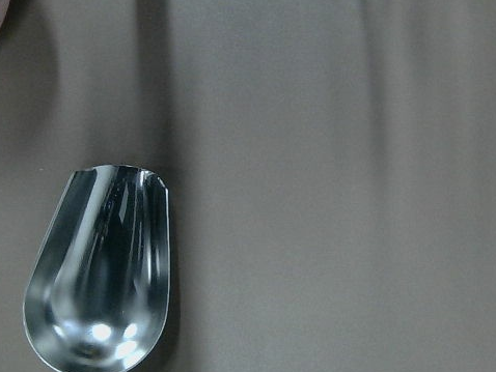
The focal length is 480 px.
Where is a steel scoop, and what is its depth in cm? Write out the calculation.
Pixel: (101, 280)
Edge pixels: (23, 320), (169, 320)
Apparent span = 169 − 23 = 146 px
True span ≈ 9.7 cm
Depth = focal length × true span ÷ apparent span = 480 × 9.7 ÷ 146 = 31.9 cm
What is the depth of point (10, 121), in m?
0.356
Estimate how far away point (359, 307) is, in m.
0.352
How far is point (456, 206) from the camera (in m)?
0.345
